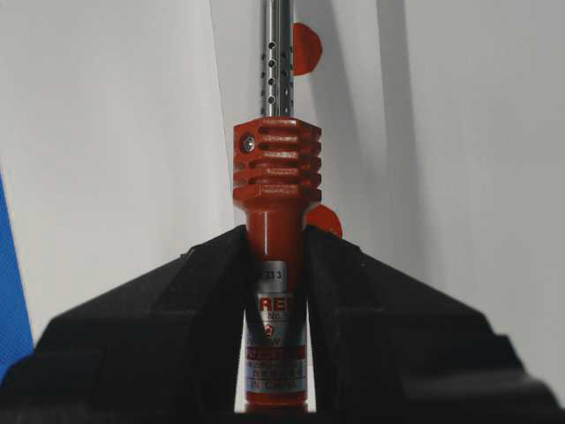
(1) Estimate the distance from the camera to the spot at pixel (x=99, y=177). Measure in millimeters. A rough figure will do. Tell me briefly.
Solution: Around 209 mm.
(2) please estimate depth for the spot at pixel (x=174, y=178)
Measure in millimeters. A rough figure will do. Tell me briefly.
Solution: Roughly 209 mm from the viewpoint.
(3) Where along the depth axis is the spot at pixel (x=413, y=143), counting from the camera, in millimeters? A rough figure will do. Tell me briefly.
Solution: 208 mm.
